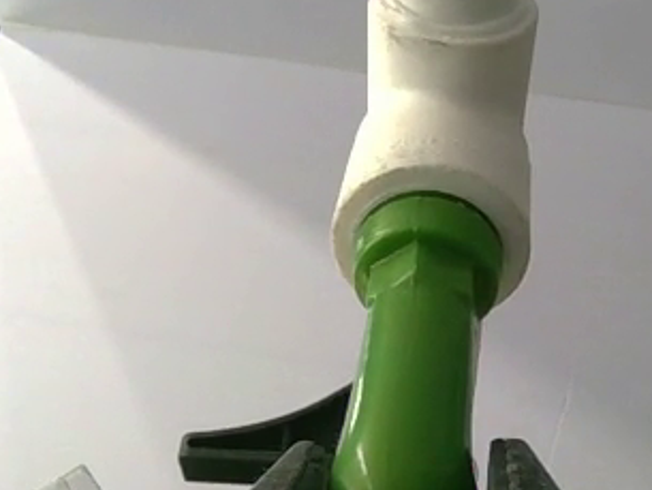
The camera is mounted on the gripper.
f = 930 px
- Seen from the camera, which is farther off, point (618, 253) or point (473, 39)?
= point (618, 253)
- Estimate the distance from the camera to point (426, 65). (in metres) Number only.
= 0.179
- What's the z-distance of point (326, 285) from the camera, in metres? Number only.
= 0.827
